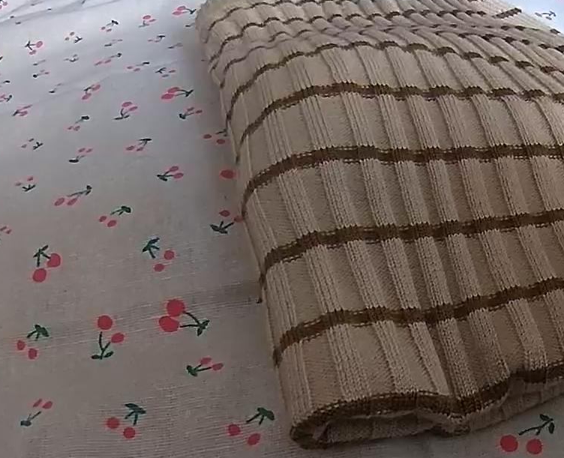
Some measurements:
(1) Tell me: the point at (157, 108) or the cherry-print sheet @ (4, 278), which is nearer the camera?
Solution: the cherry-print sheet @ (4, 278)
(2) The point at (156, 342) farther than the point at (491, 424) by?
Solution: approximately 3.4 centimeters
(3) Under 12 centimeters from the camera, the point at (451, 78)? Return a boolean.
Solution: false
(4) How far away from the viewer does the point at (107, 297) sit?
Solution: approximately 20.0 centimeters
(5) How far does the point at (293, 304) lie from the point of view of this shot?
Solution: approximately 15.0 centimeters
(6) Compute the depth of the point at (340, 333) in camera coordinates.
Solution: approximately 13.9 centimeters
